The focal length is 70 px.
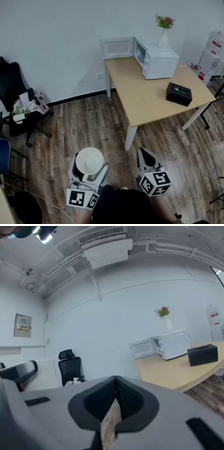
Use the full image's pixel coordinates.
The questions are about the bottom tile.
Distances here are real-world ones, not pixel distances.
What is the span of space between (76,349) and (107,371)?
2.702 feet

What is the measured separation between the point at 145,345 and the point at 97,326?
976 millimetres

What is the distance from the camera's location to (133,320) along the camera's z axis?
137.9 cm

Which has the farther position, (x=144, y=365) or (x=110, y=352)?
(x=110, y=352)

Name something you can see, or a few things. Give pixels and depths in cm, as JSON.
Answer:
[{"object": "microwave", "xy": [174, 344], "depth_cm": 58.6}]

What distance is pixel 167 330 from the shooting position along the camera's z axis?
29.98 inches

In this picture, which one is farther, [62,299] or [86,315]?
[62,299]

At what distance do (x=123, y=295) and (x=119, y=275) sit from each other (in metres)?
0.607

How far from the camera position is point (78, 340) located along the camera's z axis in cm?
160.7

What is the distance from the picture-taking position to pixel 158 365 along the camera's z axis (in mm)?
591

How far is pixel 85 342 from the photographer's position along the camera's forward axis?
156.2 centimetres

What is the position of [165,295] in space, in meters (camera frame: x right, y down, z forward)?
(1.120, -0.924, 1.260)

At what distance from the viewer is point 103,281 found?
5.212 feet

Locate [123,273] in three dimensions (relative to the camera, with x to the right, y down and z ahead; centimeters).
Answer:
(24.6, -156.7, 149.8)

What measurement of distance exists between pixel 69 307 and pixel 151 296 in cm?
196.5

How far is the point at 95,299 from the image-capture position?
62.58 inches

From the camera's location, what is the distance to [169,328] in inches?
28.69
